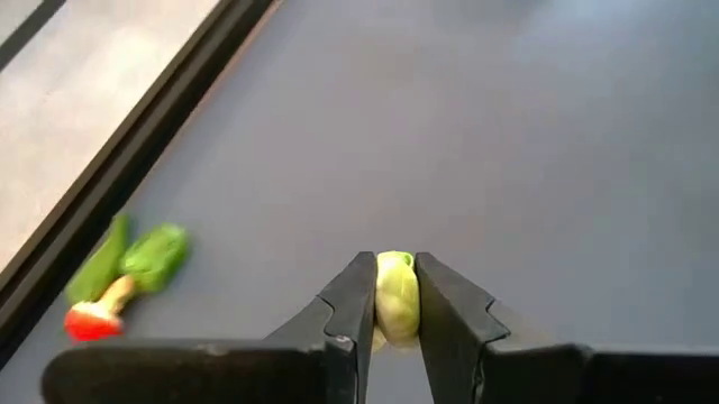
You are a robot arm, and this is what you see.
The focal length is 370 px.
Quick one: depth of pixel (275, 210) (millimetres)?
220
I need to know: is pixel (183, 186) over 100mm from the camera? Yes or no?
yes
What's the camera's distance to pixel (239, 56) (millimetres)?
251
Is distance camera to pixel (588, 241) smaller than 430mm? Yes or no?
yes
